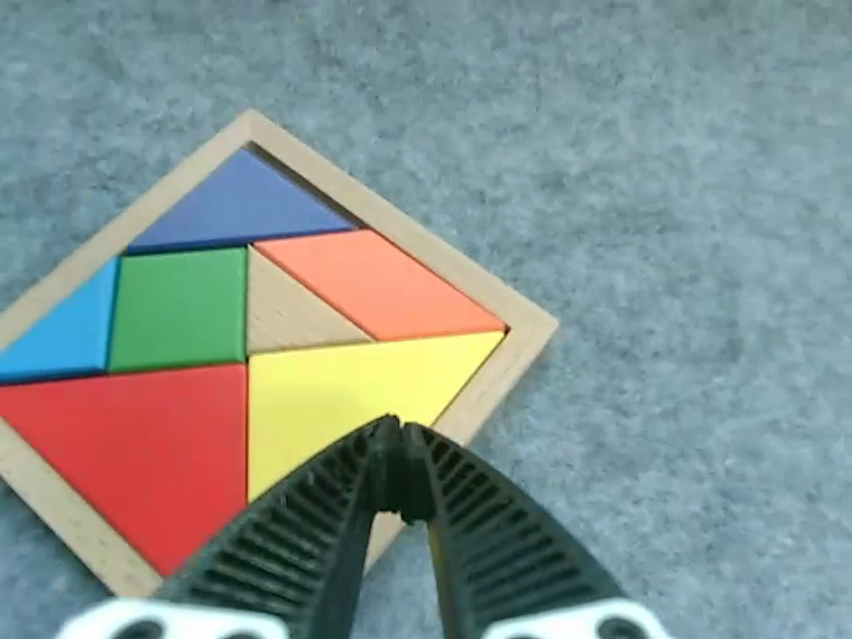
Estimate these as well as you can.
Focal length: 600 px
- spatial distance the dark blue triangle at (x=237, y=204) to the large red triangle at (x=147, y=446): 0.074 metres
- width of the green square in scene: 0.035 metres
